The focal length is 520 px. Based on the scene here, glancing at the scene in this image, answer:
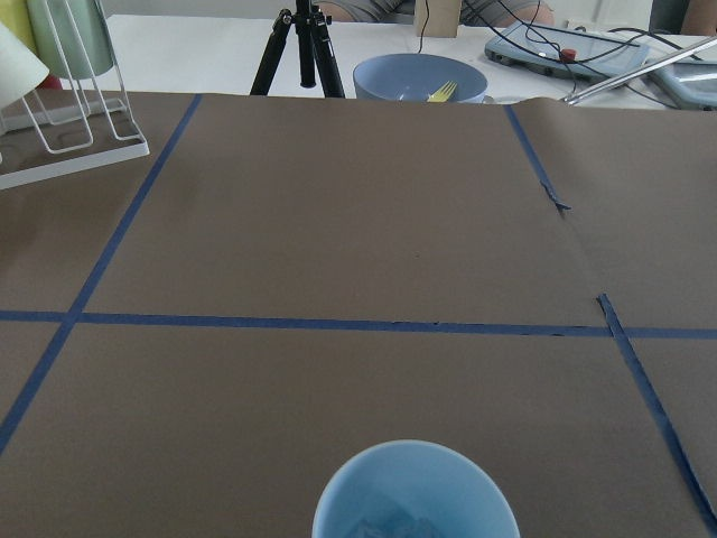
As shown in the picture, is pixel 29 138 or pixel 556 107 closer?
pixel 29 138

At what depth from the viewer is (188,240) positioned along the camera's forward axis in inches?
17.64

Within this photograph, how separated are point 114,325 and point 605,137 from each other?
0.56 metres

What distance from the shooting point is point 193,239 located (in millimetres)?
450

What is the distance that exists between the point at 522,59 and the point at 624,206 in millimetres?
638

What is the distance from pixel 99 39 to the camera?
0.51 m

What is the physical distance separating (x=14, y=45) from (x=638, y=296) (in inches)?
22.09

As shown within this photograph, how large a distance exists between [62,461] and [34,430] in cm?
3.1

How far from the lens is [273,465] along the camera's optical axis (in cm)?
29.9

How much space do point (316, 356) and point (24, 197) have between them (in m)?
0.34

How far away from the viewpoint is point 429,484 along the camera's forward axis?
9.20 inches

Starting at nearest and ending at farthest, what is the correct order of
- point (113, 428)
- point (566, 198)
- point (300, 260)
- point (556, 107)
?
point (113, 428) → point (300, 260) → point (566, 198) → point (556, 107)

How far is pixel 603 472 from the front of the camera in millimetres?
302

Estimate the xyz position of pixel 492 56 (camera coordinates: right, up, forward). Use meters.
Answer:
(0.275, 0.445, 1.077)

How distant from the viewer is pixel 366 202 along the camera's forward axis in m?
0.50

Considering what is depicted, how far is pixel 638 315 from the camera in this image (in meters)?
0.40

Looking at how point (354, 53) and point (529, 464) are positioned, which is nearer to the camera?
point (529, 464)

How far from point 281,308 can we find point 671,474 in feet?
0.89

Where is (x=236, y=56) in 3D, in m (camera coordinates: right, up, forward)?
(-0.246, 0.434, 1.050)

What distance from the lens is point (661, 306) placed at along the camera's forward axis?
0.41 m

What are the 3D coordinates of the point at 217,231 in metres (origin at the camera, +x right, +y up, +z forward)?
(-0.124, 0.036, 0.459)

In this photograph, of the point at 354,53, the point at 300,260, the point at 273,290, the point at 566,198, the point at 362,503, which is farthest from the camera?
the point at 354,53
